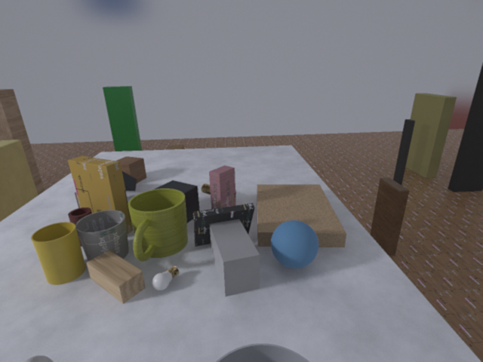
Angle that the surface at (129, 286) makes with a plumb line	0°
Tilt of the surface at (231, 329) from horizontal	0°
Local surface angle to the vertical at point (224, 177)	1°
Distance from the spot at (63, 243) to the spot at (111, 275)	72 mm
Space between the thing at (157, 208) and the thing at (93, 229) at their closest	7 mm
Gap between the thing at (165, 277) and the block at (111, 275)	10 mm
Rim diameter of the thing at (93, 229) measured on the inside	58 mm
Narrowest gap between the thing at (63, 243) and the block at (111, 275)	17 mm
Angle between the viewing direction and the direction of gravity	68°
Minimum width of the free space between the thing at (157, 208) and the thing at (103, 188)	30 mm
